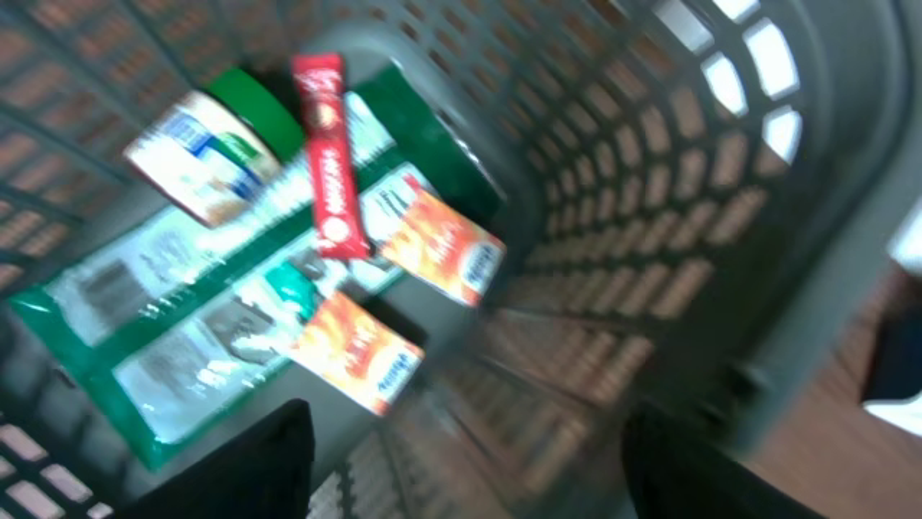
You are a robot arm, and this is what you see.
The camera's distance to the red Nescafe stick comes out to 13.5 inches.
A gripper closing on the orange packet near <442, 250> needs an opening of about 2.1 inches.
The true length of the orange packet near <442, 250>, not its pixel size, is 3.0 inches.
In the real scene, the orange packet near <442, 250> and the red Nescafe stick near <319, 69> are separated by 6.4 inches, point to point.
